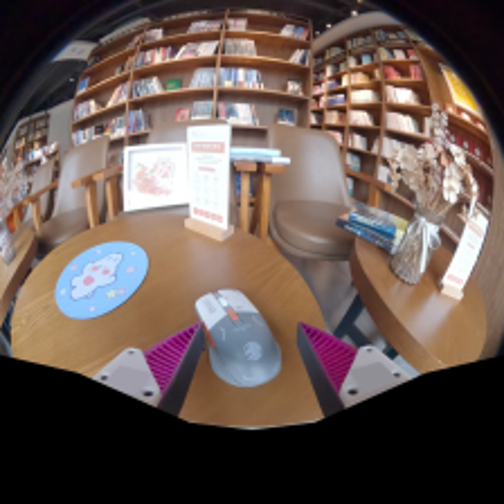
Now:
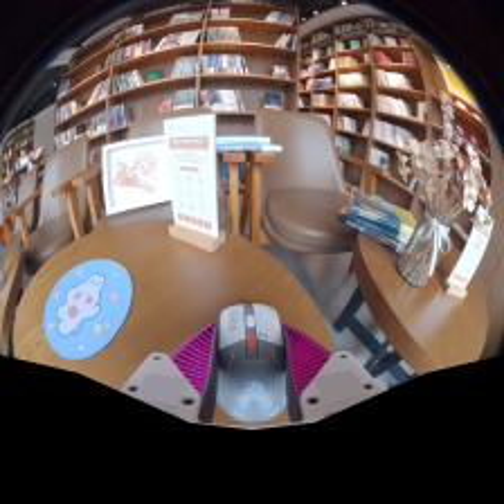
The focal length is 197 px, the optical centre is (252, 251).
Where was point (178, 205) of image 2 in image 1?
[195, 201]
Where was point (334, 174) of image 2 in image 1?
[340, 189]
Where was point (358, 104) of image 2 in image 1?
[369, 122]
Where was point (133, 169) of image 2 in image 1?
[152, 172]
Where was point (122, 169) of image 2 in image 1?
[142, 171]
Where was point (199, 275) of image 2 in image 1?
[208, 258]
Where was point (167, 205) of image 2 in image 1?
[182, 207]
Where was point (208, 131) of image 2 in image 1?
[224, 138]
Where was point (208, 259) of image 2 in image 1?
[217, 247]
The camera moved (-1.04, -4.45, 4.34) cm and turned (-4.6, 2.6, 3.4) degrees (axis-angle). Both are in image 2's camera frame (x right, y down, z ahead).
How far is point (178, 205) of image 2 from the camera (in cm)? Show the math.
Same point in image 1: (195, 201)
Lens distortion: small
Without the rotation = (195, 201) rotated by (4.6, -2.6, -3.4) degrees = (180, 187)
Shift in y = 187 − 205 = -18 px
Pixels from centre = 187 − 251 = -64 px
Depth = (focal length × move down − pixels from centre × move ahead) ÷ shift = (197 × (-4.45) − (-64) × 4.34) ÷ (-18) = (-876.65 − (-277.76)) ÷ (-18) = -598.89 ÷ (-18) = 33.3 cm
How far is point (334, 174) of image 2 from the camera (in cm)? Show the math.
Same point in image 1: (340, 189)
Lens distortion: too large to triangulate
Depth ≈ 93.8 cm
